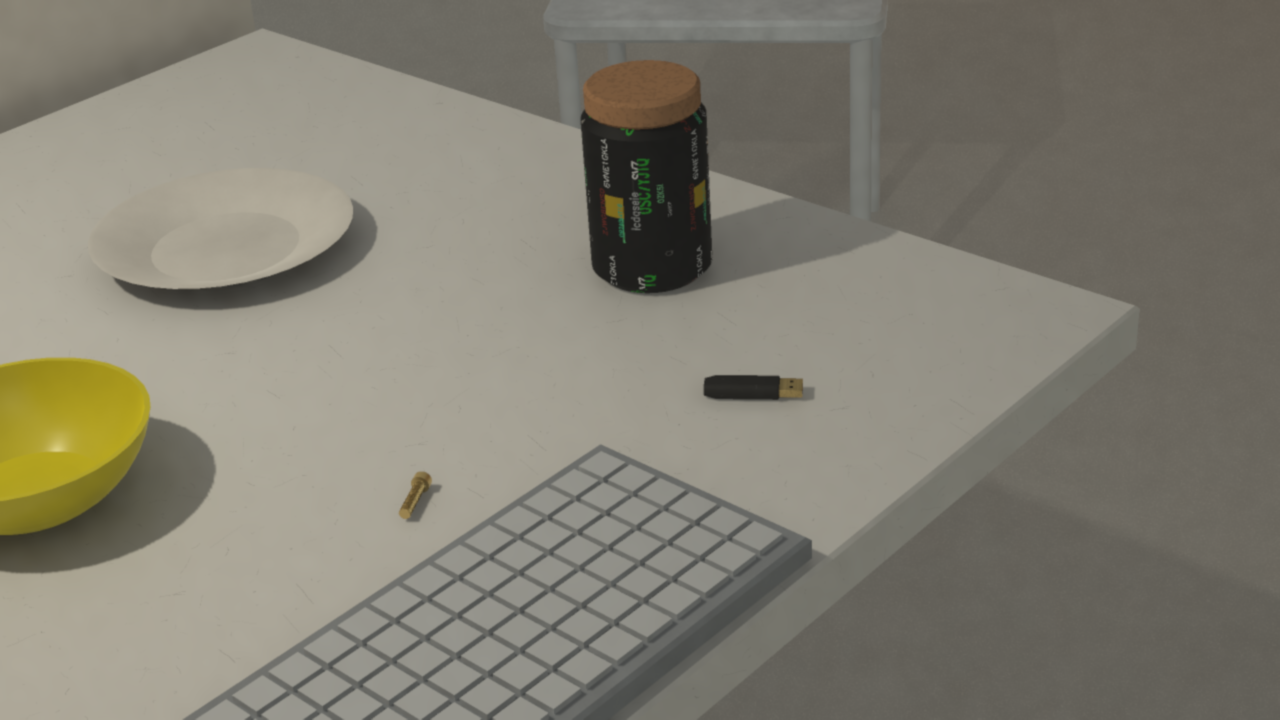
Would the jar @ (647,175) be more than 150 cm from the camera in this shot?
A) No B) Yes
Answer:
A) No
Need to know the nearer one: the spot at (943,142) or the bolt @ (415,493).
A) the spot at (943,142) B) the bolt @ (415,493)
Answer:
B) the bolt @ (415,493)
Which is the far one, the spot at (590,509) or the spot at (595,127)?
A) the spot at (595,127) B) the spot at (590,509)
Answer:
A) the spot at (595,127)
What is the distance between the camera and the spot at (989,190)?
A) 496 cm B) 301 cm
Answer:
B) 301 cm
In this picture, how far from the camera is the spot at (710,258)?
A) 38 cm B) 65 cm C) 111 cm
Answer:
C) 111 cm
